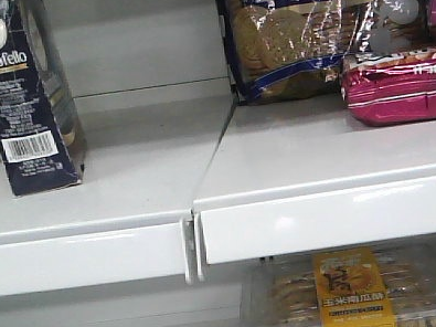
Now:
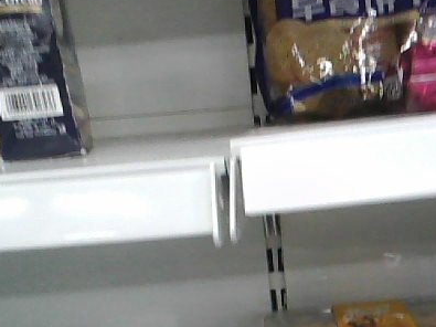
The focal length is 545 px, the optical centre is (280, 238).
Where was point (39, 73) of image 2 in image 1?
[33, 122]
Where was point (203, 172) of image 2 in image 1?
[174, 226]
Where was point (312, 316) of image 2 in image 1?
[294, 267]
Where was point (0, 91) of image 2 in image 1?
[4, 139]
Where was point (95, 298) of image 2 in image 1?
hidden
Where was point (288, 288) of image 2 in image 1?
hidden
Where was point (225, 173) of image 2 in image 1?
[192, 223]
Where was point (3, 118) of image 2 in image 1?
[9, 161]
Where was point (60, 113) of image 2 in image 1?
[55, 152]
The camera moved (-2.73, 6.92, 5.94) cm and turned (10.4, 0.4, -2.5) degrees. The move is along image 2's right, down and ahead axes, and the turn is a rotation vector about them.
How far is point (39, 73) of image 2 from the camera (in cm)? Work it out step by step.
In image 1: (33, 122)
Lens distortion: small
With the camera's turn undone = (33, 122) rotated by (-10.4, -0.4, 2.5) degrees = (37, 212)
Shift in y = 212 - 73 = 139 px
Pixels from centre = 212 - 238 = -26 px
Depth = (focal length * move down - pixels from centre * move ahead) / shift = (545 * 6.92 - (-26) * 5.94) / 139 = (3771.4 - (-154.44)) / 139 = 3925.84 / 139 = 28.2 cm
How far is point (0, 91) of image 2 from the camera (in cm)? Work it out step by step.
In image 1: (4, 139)
Lens distortion: small
With the camera's turn undone = (4, 139) rotated by (-10.4, -0.4, 2.5) degrees = (7, 227)
Shift in y = 227 - 91 = 136 px
Pixels from centre = 227 - 238 = -11 px
Depth = (focal length * move down - pixels from centre * move ahead) / shift = (545 * 6.92 - (-11) * 5.94) / 136 = (3771.4 - (-65.34)) / 136 = 3836.74 / 136 = 28.2 cm
